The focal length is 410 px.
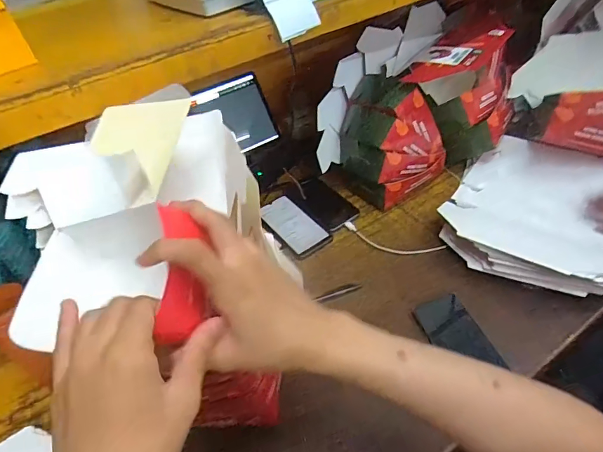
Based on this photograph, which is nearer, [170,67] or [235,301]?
[235,301]

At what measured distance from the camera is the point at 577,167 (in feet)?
2.356

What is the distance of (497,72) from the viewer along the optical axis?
0.793m

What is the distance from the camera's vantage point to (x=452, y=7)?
0.875 metres

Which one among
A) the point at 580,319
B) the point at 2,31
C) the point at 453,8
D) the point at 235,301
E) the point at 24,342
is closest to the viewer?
the point at 235,301

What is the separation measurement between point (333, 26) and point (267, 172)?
413mm

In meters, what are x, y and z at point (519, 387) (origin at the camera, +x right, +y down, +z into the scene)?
(0.173, 0.128, 0.312)

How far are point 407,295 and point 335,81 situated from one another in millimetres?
408

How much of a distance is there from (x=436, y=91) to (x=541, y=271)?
1.612ft

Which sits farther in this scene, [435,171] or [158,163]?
[435,171]

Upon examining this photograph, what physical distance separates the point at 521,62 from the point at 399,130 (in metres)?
0.363

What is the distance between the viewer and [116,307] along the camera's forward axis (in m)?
0.301

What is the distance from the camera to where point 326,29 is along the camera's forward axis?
53.9 centimetres

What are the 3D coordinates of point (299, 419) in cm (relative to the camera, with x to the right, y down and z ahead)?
(-0.2, 26.3, 55.9)

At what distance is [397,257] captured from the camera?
28.00 inches

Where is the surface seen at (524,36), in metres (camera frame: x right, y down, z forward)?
(0.467, -0.399, 0.825)

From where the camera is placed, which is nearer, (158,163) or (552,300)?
(158,163)

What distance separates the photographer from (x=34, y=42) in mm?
602

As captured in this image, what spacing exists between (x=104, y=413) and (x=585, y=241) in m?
0.722

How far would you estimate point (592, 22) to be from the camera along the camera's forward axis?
0.830 meters

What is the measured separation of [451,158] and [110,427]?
0.782m

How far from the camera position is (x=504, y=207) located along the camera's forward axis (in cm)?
80.0

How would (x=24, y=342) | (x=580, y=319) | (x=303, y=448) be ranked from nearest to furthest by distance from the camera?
(x=24, y=342) → (x=303, y=448) → (x=580, y=319)
